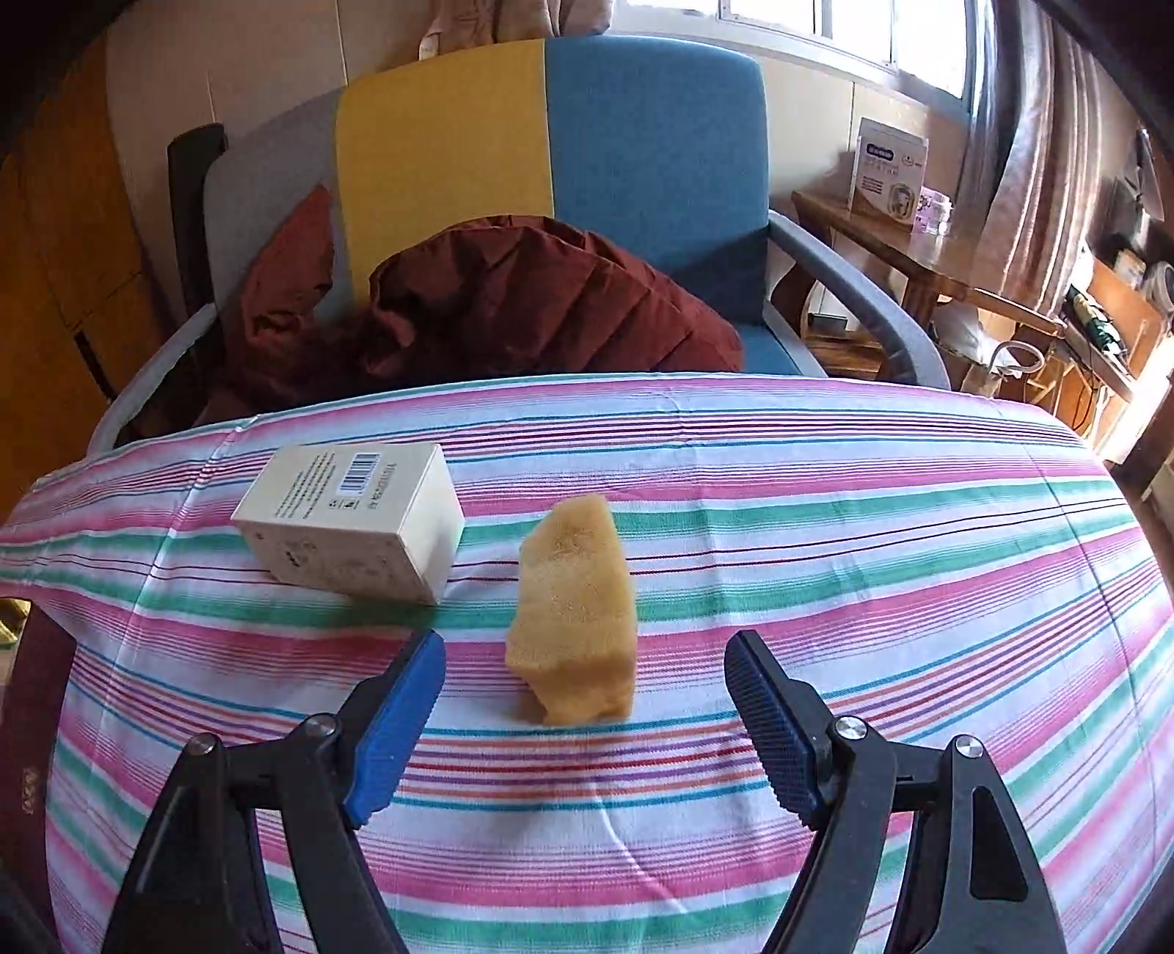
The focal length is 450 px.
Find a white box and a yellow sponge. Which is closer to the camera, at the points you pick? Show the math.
White box: at (353, 522), depth ≈ 15.9 cm
Yellow sponge: at (577, 613), depth ≈ 13.1 cm
Compare the depths: 13.1 < 15.9
Answer: yellow sponge
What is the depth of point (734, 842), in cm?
12.7
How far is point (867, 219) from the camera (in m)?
0.661
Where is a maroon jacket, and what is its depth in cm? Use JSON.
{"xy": [507, 309], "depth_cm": 39.7}
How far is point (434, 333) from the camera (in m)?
0.433
